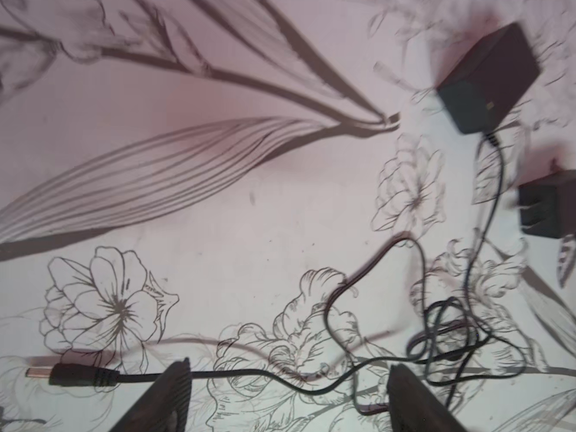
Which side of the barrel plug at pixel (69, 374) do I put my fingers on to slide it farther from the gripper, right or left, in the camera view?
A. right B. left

A

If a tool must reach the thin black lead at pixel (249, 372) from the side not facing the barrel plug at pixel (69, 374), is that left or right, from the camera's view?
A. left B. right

B

